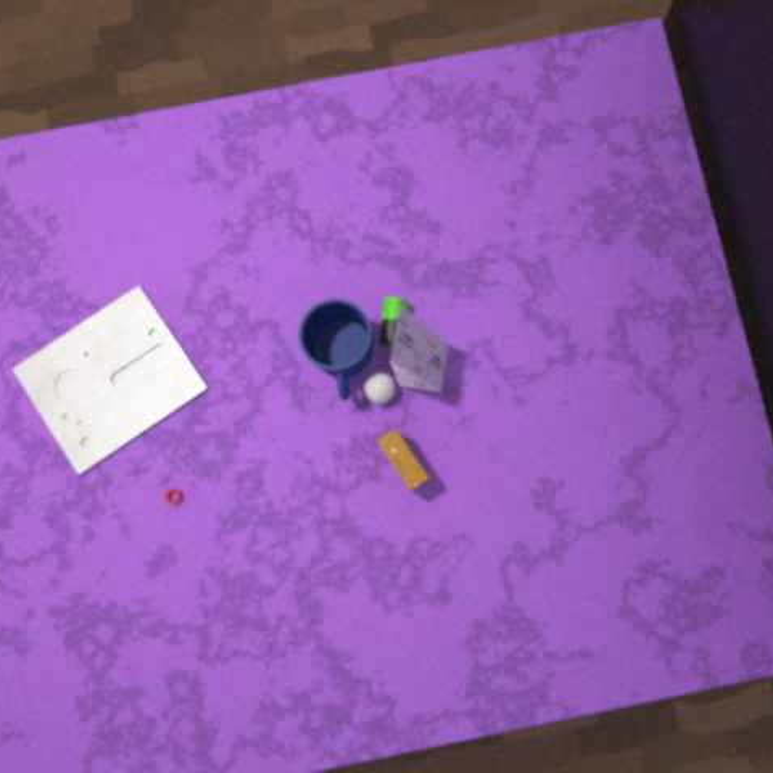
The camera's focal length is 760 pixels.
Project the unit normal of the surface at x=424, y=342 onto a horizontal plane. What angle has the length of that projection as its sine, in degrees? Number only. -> 72
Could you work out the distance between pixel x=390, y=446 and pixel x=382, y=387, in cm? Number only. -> 8
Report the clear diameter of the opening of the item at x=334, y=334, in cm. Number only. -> 8
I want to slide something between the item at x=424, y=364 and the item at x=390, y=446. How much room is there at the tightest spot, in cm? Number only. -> 6
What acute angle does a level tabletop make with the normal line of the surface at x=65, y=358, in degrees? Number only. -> 90
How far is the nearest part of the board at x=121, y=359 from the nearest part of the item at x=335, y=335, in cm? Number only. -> 14
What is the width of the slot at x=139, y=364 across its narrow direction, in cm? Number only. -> 2
